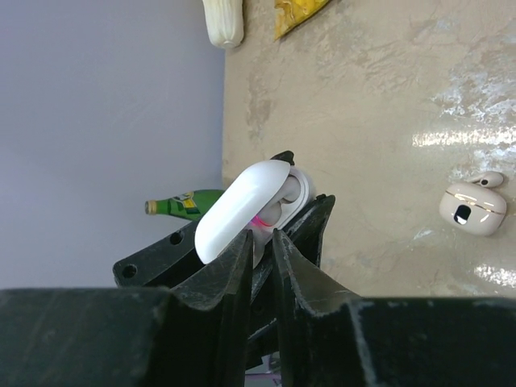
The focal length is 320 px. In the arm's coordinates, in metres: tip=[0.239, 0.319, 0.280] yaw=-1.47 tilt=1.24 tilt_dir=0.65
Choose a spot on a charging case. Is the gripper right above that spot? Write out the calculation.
Charging case: pixel (472, 207)
Spot straight below the gripper: (310, 234)
Offset right in the image ≈ -0.009 m, ignoring height (the point only appears right of the landing spot because of the viewpoint)
Offset up in the image ≈ 0.018 m
Image right, in the arm's axes = (cos(yaw), sin(yaw)) = (cos(-1.47), sin(-1.47)) = (0.101, -0.995)
Image up, in the arm's axes = (-sin(yaw), cos(yaw)) = (0.995, 0.101)
Move = offset right × image right + offset up × image up = -0.009 × (0.101, -0.995) + 0.018 × (0.995, 0.101) = (0.017, 0.011) m
Target = tip + move = (0.239, 0.319) + (0.017, 0.011) = (0.256, 0.330) m
Distance to move = √(0.017² + 0.011²) = 0.02025 m
Lined up (within 0.02 m)? 0.02025 ≥ 0.02, so no
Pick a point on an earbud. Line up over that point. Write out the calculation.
Earbud: pixel (489, 179)
Spot straight below the gripper: (310, 234)
Offset right in the image ≈ 0.003 m
Offset up in the image ≈ 0.044 m
Image right, in the arm's axes = (cos(yaw), sin(yaw)) = (cos(-1.47), sin(-1.47)) = (0.101, -0.995)
Image up, in the arm's axes = (-sin(yaw), cos(yaw)) = (0.995, 0.101)
Move = offset right × image right + offset up × image up = 0.003 × (0.101, -0.995) + 0.044 × (0.995, 0.101) = (0.044, 0.001) m
Target = tip + move = (0.239, 0.319) + (0.044, 0.001) = (0.283, 0.320) m
Distance to move = √(0.044² + 0.001²) = 0.044 m
Already lined up (within 0.02 m)? 0.044 ≥ 0.02, so no
